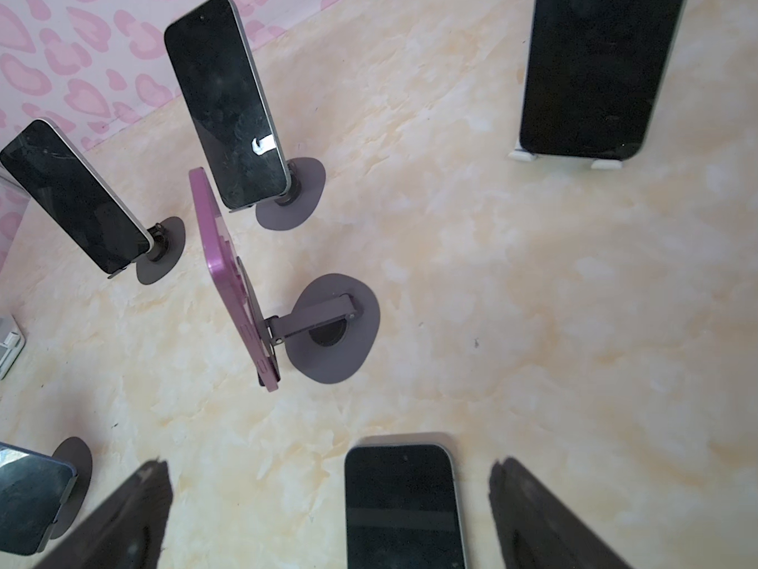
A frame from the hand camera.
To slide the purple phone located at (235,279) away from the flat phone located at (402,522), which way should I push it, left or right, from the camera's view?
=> left
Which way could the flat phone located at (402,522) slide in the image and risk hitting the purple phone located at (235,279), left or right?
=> left
